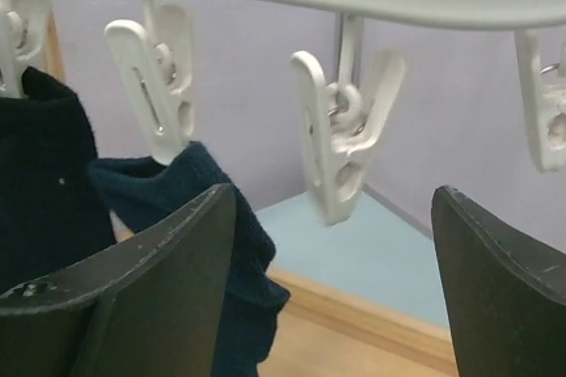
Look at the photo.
* **gripper advance to level with the black sock at (8, 211):** 0.029 metres.
* **the white clip at (8, 34) depth along approach from the jaw tips:** 0.078 metres.
* **lateral move to align with the black sock at (8, 211):** Left: 0.135 metres.
* **the white clip at (8, 34) offset left or right of the jaws:** Left: 0.129 metres.
